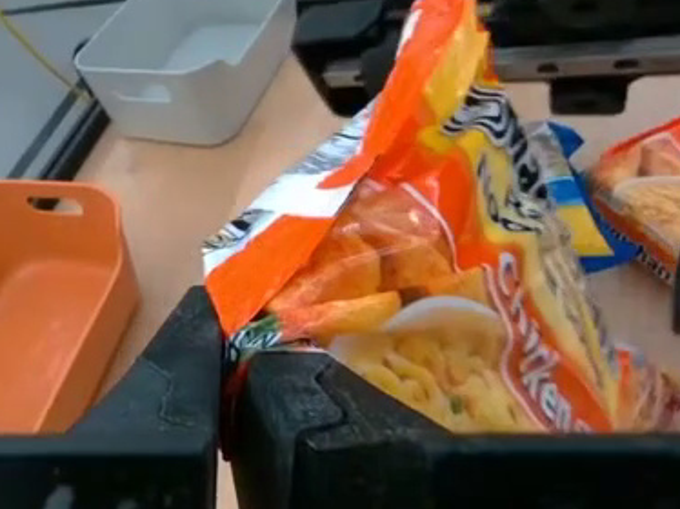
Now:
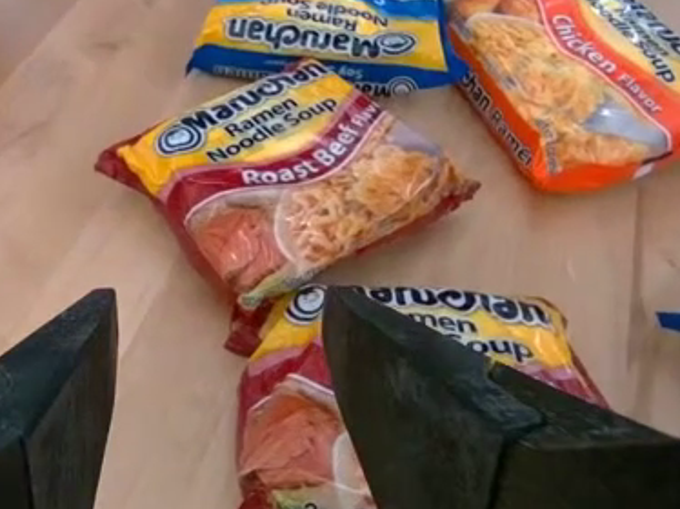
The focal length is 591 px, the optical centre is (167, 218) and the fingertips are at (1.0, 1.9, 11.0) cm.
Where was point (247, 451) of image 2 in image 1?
out of view
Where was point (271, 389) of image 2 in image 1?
out of view
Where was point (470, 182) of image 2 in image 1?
out of view
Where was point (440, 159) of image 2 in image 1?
[648, 367]
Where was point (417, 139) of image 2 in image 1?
[618, 344]
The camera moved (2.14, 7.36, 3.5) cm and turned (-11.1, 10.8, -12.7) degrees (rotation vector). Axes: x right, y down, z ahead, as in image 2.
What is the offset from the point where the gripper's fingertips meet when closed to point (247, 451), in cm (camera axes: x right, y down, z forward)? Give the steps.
Same point in image 1: out of view, so can't triangulate
Depth ≈ 18.1 cm
Right of the camera = (x − centre x) × depth ÷ focal length = (247 − 167) × 18.1 ÷ 591 = 2.5 cm
Down from the camera = (y − centre y) × depth ÷ focal length = (451 − 218) × 18.1 ÷ 591 = 7.1 cm
From the fingertips = (right, down, depth) − fingertips = (2.5, 7.1, 18.1) − (1.0, 1.9, 11.0) = (1.5, 5.2, 7.1) cm
Between the fingers? no
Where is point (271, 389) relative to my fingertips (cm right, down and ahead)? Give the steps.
Same point in image 1: out of view, so can't triangulate
Depth ≈ 19.4 cm
Right of the camera = (x − centre x) × depth ÷ focal length = (271 − 167) × 19.4 ÷ 591 = 3.4 cm
Down from the camera = (y − centre y) × depth ÷ focal length = (389 − 218) × 19.4 ÷ 591 = 5.6 cm
From the fingertips = (right, down, depth) − fingertips = (3.4, 5.6, 19.4) − (1.0, 1.9, 11.0) = (2.4, 3.7, 8.4) cm
Between the fingers? no
